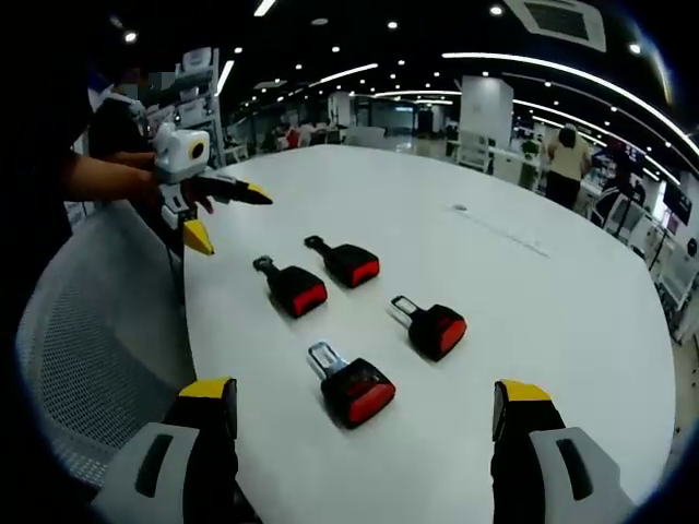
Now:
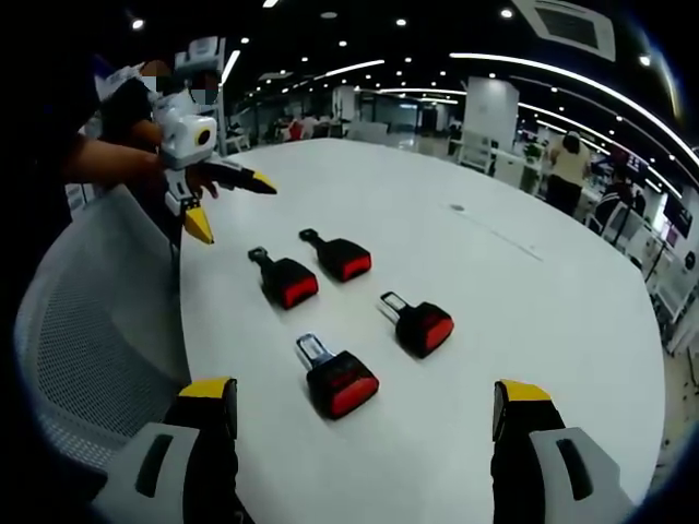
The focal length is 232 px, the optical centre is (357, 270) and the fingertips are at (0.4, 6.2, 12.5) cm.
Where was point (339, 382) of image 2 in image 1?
[355, 390]
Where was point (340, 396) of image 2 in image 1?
[356, 405]
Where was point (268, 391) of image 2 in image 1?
[280, 401]
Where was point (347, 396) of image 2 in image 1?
[364, 404]
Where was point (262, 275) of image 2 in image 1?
[269, 284]
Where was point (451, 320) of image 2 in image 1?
[464, 321]
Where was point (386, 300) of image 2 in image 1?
[397, 304]
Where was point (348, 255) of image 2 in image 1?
[356, 261]
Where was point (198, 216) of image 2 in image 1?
[196, 228]
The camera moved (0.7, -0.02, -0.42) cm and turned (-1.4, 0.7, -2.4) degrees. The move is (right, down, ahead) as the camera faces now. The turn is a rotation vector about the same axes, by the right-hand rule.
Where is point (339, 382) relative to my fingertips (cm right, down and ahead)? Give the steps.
In image 1: (355, 390)
Lens distortion: small
Corrected for the turn = (355, 390) rotated by (1.4, -0.7, 2.4) degrees = (347, 383)
Disparity in x = 347 - 339 = 8 px, too small to triangulate
Estimated depth: about 17.2 cm
Right of the camera: about -1.4 cm
Down from the camera: about 9.1 cm
Offset = (right, down, depth) - fingertips = (-1.4, 9.1, 17.2) - (0.4, 6.2, 12.5) = (-1.8, 2.9, 4.7) cm
Between the fingers? no
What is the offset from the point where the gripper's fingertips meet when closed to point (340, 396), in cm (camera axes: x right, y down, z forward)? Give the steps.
In image 1: (356, 405)
Lens distortion: too large to triangulate
Estimated depth: about 16.5 cm
Right of the camera: about -1.3 cm
Down from the camera: about 10.1 cm
Offset = (right, down, depth) - fingertips = (-1.3, 10.1, 16.5) - (0.4, 6.2, 12.5) = (-1.7, 3.9, 4.0) cm
Between the fingers? no
